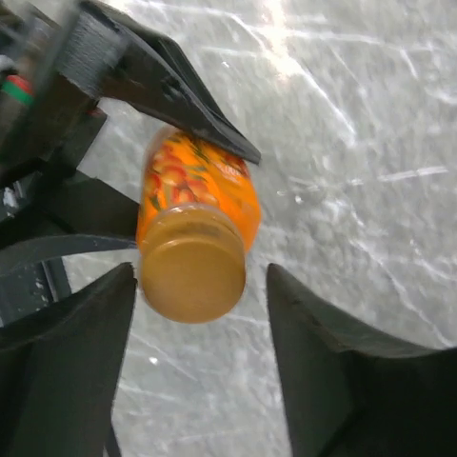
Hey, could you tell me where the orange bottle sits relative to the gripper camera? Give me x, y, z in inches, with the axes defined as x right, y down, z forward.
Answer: [-0.2, -0.2, 5.5]
